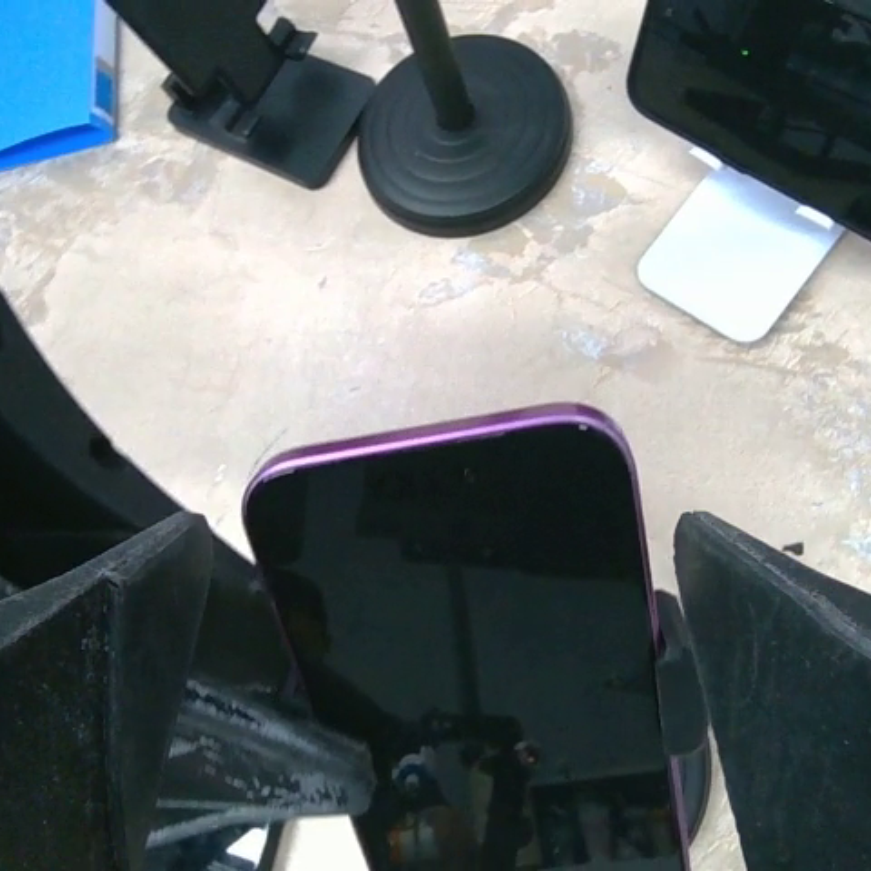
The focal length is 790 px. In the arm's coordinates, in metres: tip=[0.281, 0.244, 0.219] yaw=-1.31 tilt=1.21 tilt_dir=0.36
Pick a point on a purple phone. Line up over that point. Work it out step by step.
Purple phone: at (449, 534)
Spot straight below the gripper: (441, 528)
Gap right in the picture: about 0.004 m
Gap up in the picture: about -0.003 m
Picture right, in the arm's axes = (cos(yaw), sin(yaw)) = (cos(-1.31), sin(-1.31)) = (0.258, -0.966)
Picture up, in the arm's axes = (-sin(yaw), cos(yaw)) = (0.966, 0.258)
Move = gap right * picture right + gap up * picture up = 0.004 * (0.258, -0.966) + (-0.003) * (0.966, 0.258) = (-0.002, -0.005) m
New position = tip + move = (0.281, 0.244) + (-0.002, -0.005) = (0.279, 0.239) m
Length of the move = sqrt((-0.002)^2 + (-0.005)^2) = 0.005 m
Lined up to begin with (within 0.02 m)? 0.005 < 0.02, so yes
